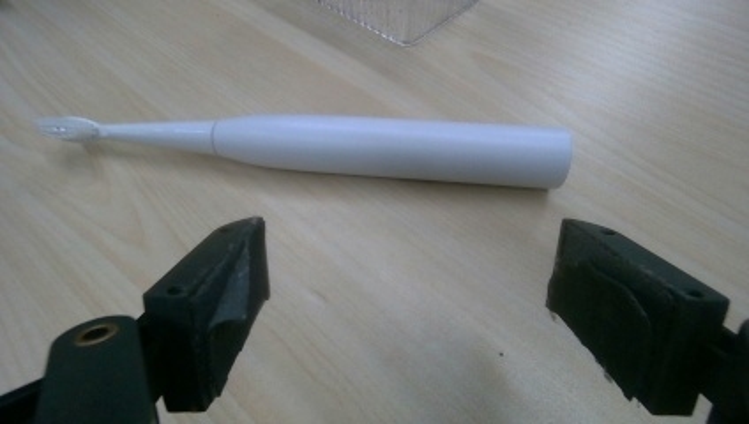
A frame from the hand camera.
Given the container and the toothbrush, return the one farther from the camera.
the container
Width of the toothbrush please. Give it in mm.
24 mm
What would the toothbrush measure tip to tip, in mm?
241 mm
